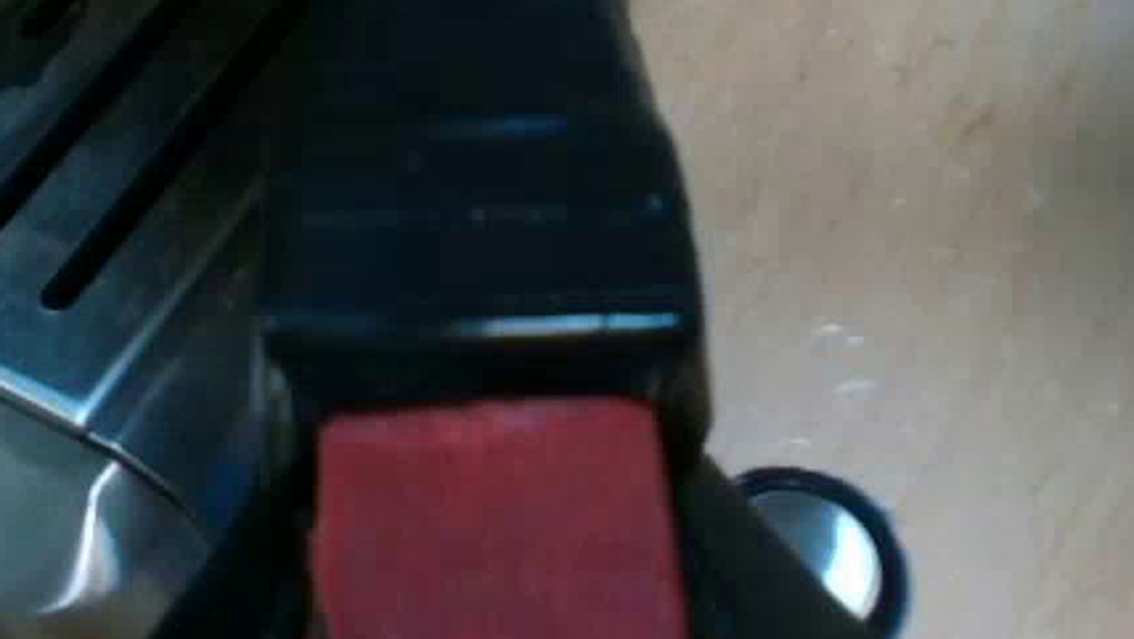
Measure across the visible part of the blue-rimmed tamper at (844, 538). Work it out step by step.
Actual size ≈ 2.0 cm
Endpoints: (781, 467), (907, 610)
Size in the image = sqrt((907 - 781)^2 + (610 - 467)^2) = 191 px
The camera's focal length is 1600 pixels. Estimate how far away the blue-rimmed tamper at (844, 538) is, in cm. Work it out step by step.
Distance = focal length * actual size / size in the image = 1600 * 2.0 / 191 = 16.8 cm
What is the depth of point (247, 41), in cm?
23.9
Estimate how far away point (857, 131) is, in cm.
30.0
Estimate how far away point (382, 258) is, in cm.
9.4
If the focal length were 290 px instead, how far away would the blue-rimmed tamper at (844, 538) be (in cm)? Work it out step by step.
Distance = focal length * actual size / size in the image = 290 * 2.0 / 191 = 3.0 cm
